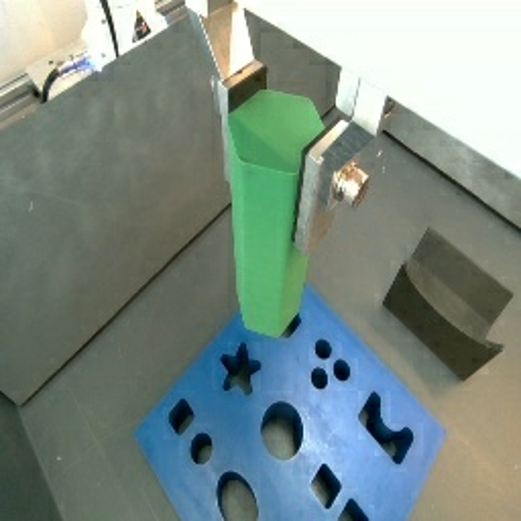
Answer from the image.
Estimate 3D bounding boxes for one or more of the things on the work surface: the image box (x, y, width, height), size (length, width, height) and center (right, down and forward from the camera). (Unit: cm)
- black curved block: [383, 230, 130, 149], [12.0, 11.4, 6.5], [24.9, 3.3, 41.9] cm

